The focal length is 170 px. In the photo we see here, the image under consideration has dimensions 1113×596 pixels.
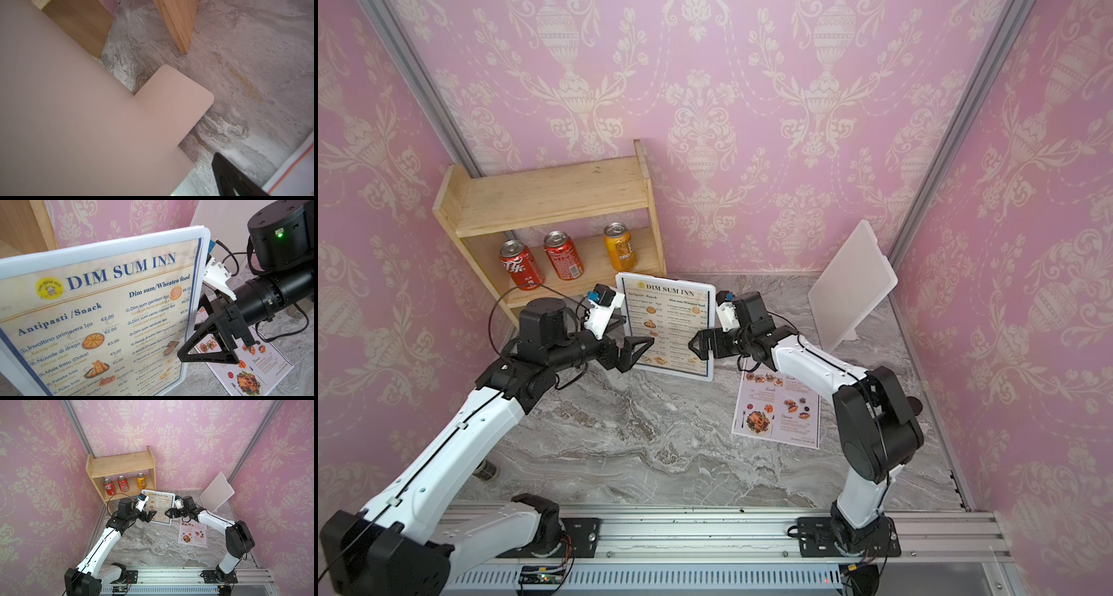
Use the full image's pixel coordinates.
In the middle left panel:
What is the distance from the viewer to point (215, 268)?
0.25 meters

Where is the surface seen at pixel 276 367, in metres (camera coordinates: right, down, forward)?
(0.318, 0.173, 0.411)

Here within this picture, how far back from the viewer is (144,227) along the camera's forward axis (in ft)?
2.07

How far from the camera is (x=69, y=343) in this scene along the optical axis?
0.524ft

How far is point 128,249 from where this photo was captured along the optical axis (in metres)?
0.15

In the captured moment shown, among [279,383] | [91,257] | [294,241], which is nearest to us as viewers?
[91,257]

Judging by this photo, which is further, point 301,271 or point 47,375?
point 301,271

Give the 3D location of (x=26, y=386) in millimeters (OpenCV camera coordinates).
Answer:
(-123, 79, 155)

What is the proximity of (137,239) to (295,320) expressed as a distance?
63.3cm

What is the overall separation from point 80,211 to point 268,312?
475 mm

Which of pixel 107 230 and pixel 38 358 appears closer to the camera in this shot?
pixel 38 358

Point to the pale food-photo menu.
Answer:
[257, 371]

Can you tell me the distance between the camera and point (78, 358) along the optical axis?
6.83 inches

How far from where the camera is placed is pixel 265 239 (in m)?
0.20

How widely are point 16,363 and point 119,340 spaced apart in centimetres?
9.1

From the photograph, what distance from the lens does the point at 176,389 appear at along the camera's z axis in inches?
13.88

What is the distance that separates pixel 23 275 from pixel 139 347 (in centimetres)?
14.3

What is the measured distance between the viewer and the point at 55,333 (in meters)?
0.15
